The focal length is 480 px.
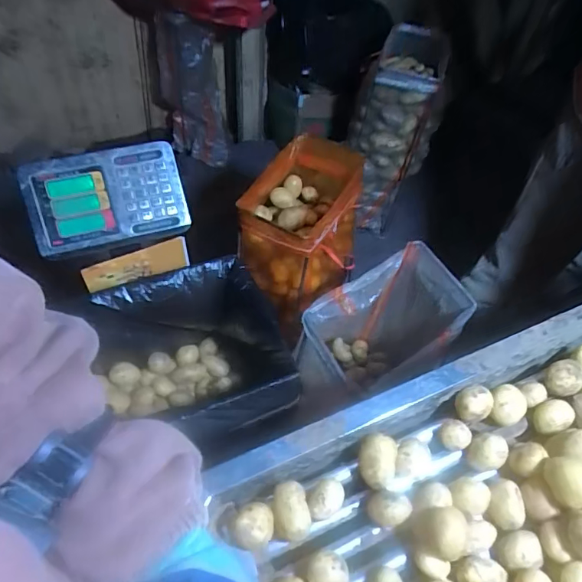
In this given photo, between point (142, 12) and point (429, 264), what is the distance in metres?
1.736

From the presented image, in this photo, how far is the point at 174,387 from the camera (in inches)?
34.69

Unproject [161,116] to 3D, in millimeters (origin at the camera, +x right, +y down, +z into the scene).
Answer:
(-586, -791, 2160)

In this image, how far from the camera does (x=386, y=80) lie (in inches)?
50.57

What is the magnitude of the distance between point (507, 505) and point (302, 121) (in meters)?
1.603

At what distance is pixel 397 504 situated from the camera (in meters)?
0.460

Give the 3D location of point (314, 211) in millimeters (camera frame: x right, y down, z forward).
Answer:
(55, -187, 1124)

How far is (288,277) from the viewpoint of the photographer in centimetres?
106.3

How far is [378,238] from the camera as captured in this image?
1.799 metres

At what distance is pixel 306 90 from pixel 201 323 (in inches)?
48.79

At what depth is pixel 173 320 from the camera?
82.1 centimetres

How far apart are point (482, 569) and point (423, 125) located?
1242mm

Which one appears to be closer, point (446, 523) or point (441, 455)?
point (446, 523)

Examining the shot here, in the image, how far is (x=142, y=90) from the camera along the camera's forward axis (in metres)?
2.054

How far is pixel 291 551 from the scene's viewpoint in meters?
0.478

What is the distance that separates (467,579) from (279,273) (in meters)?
0.708

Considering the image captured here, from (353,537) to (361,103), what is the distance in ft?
4.117

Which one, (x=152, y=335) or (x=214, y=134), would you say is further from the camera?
(x=214, y=134)

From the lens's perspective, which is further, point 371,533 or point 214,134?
point 214,134

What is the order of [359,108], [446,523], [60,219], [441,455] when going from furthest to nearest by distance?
[359,108] → [60,219] → [441,455] → [446,523]

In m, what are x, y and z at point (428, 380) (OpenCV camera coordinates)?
(0.148, 0.096, 0.511)

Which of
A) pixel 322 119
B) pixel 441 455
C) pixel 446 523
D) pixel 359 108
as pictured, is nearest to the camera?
pixel 446 523

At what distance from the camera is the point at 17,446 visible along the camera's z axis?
0.304 metres
